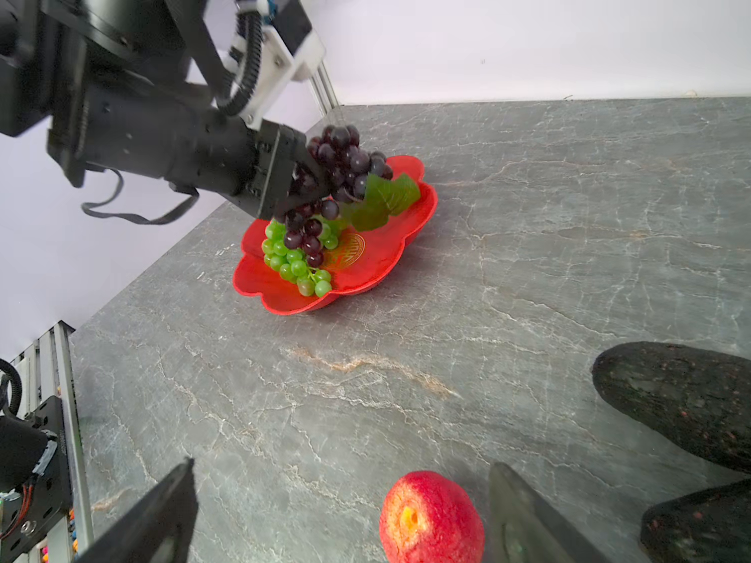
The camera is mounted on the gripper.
Leave the leftmost of the two items and take the other. Which one gets taken, the small red apple located at 430,524 or the blackish avocado located at 728,409?
1) the small red apple 2) the blackish avocado
-> 2
In 'from the camera, the blackish avocado located at 728,409 is on the ___ of the small red apple located at 430,524', which option is correct, right or left?
1) left 2) right
-> 2
